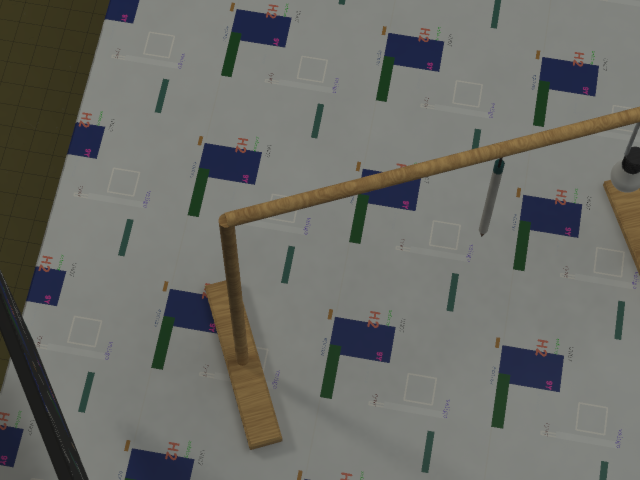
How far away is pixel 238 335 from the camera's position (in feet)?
4.272

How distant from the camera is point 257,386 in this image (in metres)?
1.364

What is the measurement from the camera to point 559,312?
4.618ft

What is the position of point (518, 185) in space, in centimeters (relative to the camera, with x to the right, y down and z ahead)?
(19.0, -5.2, 146.1)

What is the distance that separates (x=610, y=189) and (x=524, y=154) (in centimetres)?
9.0

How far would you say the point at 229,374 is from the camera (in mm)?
1370

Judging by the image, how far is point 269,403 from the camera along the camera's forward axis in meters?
1.357

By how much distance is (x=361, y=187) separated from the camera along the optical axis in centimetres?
111.1

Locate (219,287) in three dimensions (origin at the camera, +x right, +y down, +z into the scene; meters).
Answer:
(-0.092, 0.044, 1.403)

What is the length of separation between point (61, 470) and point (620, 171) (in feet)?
1.778

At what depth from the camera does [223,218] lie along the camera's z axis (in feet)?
3.626

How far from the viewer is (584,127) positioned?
3.714 feet

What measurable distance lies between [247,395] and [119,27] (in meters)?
0.413

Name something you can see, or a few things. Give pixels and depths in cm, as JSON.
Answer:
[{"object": "pen", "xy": [491, 197], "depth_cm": 120.2}]

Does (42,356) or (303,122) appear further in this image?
(303,122)

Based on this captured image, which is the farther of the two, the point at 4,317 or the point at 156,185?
the point at 156,185

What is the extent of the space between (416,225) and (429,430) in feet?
0.659
